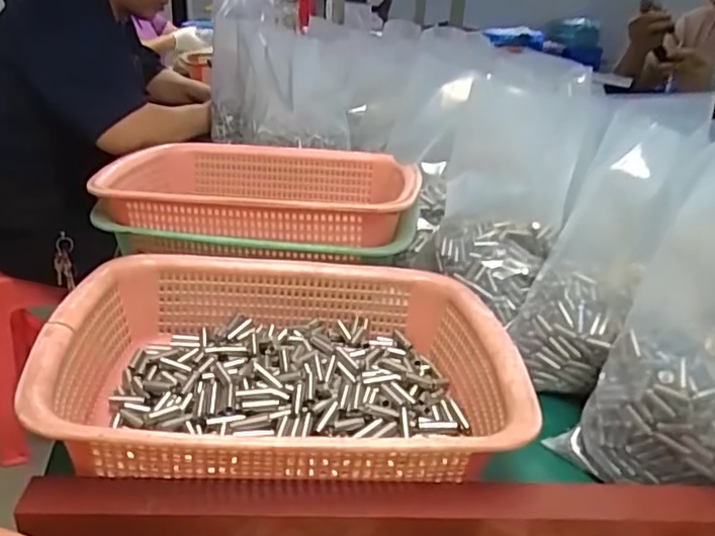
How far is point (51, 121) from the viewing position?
104.9cm

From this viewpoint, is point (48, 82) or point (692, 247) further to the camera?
point (48, 82)

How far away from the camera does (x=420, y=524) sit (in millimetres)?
333

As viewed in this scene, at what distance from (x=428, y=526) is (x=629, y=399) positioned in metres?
0.15

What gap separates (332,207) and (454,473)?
0.23 m

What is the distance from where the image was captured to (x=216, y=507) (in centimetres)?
30.5

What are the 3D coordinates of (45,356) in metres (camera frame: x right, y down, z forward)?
(-0.181, 0.051, 0.335)

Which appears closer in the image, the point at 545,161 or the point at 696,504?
the point at 696,504

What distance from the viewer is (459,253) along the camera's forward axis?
0.55m

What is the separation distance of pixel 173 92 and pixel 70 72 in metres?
0.37

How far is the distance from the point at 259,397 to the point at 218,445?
9.5 centimetres

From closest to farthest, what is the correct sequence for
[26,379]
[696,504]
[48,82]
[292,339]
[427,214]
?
1. [26,379]
2. [696,504]
3. [292,339]
4. [427,214]
5. [48,82]

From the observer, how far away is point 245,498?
318 mm

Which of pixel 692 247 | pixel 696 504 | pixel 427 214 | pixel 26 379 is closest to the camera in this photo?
pixel 26 379

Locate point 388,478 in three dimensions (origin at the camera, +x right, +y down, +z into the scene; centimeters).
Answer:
(1.7, 11.8, 33.4)

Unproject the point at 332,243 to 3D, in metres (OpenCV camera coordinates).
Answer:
(-0.022, -0.021, 0.512)

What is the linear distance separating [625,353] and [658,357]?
27 mm

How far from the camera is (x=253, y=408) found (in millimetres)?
382

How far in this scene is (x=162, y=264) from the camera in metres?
0.47

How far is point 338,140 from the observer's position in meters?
0.75

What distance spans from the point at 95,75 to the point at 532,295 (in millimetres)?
881

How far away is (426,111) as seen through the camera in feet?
2.28
